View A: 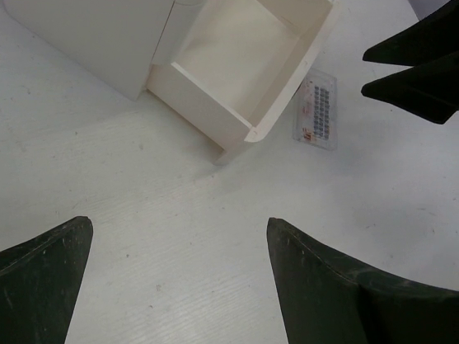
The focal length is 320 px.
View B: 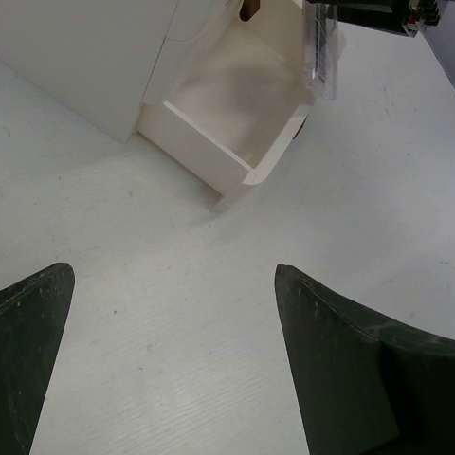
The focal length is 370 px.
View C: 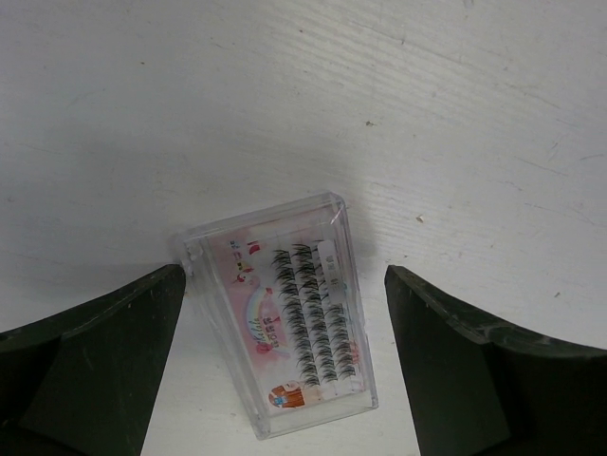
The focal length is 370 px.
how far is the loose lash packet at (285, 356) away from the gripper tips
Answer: Roughly 52 mm.
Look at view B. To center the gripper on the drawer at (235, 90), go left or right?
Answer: Right.
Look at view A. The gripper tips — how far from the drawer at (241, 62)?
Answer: Roughly 351 mm.
